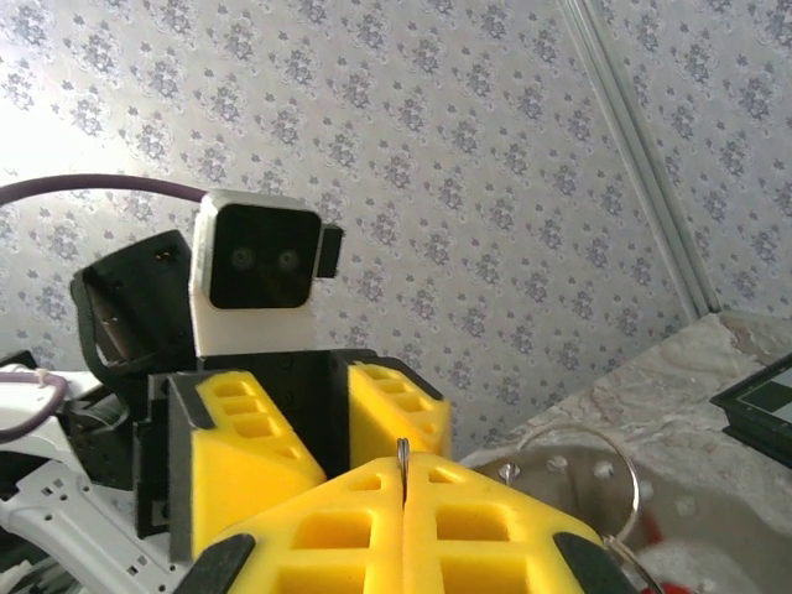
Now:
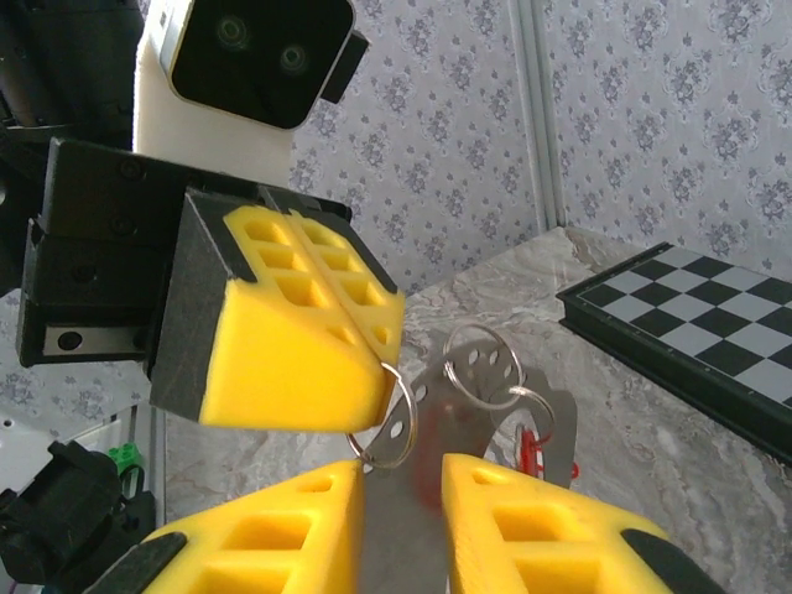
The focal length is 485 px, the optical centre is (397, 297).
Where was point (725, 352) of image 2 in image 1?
out of view
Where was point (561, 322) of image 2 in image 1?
[725, 431]
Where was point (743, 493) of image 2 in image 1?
out of view
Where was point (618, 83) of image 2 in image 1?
[740, 156]
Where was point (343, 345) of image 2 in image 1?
moved
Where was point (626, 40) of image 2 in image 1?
[737, 113]
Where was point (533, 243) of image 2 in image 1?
[682, 335]
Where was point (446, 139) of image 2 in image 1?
[560, 244]
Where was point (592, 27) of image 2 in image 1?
[695, 109]
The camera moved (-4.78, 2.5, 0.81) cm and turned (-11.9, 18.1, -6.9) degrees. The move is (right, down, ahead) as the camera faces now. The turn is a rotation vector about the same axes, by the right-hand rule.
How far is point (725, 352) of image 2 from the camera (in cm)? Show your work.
Same point in image 1: out of view, so can't triangulate
Depth ~ 44.4 cm
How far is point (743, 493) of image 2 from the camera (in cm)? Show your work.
Same point in image 1: out of view, so can't triangulate
Depth ~ 37.0 cm
